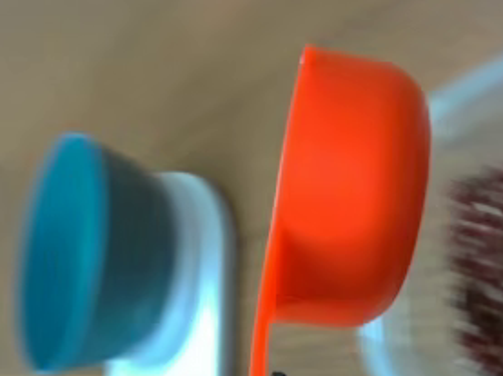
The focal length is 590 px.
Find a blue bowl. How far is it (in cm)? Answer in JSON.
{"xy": [100, 227], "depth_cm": 34.1}
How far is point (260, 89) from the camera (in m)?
0.420
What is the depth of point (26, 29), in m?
0.657
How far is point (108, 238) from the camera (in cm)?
34.3
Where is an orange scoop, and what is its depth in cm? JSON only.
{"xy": [355, 160], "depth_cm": 11.2}
